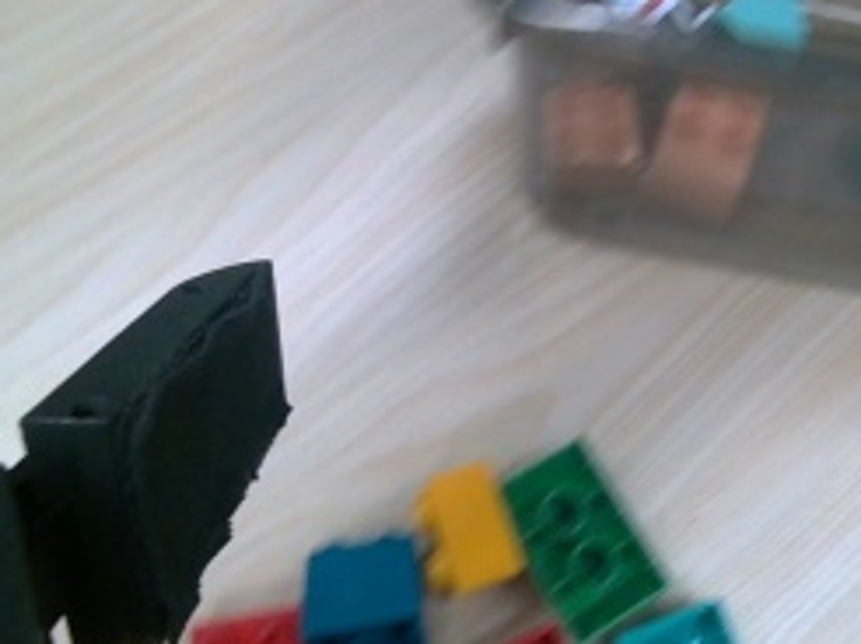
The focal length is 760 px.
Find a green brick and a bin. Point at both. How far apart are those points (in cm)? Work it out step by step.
Green brick: pixel (575, 533), depth ≈ 21.9 cm
Bin: pixel (855, 176), depth ≈ 19.2 cm
Difference across the image ≈ 12.1 cm
Depth difference = 21.9 - 19.2 = 2.7 cm
Total distance = √(difference across the image² + depth difference²) = √(12.1² + 2.7²) = 12.4 cm
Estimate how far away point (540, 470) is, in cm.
22.4
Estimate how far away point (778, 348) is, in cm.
26.2
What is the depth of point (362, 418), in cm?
24.8
